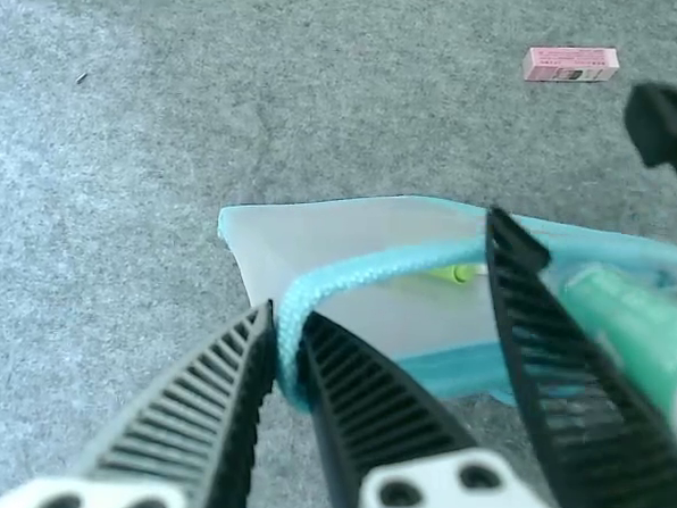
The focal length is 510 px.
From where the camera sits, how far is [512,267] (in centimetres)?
11.3

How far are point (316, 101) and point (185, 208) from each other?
0.354 ft

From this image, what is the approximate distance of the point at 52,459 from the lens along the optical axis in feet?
0.889

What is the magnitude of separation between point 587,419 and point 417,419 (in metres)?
0.032

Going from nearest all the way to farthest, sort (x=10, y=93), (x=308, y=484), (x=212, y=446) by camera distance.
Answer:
(x=212, y=446), (x=308, y=484), (x=10, y=93)

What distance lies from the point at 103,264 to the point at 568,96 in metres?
0.311

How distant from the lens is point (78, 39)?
34.0 centimetres

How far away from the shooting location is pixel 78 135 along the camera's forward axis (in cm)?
32.1

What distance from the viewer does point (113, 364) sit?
28.4 centimetres

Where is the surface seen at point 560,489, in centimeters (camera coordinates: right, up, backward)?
(3.9, -4.2, -9.2)

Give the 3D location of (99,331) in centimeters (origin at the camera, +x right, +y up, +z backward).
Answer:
(-13.5, -4.4, -28.9)

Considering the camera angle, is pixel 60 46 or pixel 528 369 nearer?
pixel 528 369

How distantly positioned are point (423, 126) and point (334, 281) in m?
0.235

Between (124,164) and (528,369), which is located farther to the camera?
(124,164)

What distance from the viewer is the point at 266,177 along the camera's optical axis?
0.316 meters

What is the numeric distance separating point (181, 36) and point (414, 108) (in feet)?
0.531

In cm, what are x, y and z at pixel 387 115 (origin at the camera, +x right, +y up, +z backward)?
(3.2, 8.9, -33.1)

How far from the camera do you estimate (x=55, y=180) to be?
313 mm

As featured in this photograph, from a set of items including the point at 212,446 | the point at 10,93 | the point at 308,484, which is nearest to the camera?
the point at 212,446

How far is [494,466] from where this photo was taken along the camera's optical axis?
0.250 feet

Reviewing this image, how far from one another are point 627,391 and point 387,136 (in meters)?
0.253

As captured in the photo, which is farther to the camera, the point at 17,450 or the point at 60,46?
the point at 60,46

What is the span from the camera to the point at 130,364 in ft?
0.932
